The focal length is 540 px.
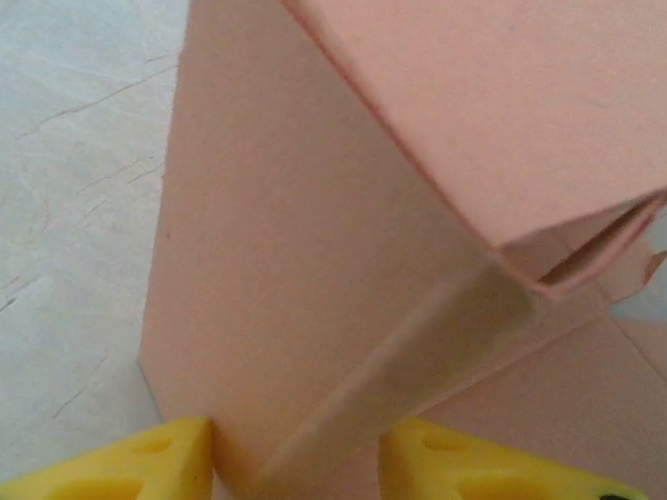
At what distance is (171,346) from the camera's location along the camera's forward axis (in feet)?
0.31

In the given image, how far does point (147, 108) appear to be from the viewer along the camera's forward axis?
166 mm

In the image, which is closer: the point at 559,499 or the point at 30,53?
the point at 559,499

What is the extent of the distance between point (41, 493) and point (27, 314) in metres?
0.07

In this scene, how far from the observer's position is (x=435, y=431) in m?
0.08

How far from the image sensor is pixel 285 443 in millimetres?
69

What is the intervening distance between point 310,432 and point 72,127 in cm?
12.8

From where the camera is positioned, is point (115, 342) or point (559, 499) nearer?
point (559, 499)

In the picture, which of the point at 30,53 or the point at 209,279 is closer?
the point at 209,279

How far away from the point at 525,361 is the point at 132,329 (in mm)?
114

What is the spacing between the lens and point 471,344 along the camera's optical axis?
0.04m

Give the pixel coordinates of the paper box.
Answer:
(314, 256)

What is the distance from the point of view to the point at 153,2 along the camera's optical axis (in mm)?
198

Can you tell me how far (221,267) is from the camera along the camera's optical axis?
0.220 ft

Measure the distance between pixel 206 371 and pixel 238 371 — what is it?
13 millimetres

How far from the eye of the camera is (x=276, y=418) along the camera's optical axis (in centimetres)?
6.8

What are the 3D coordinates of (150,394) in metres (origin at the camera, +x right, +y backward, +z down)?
(-0.041, -0.117, 0.032)

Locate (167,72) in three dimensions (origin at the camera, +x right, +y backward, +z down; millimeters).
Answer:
(-57, -178, -61)
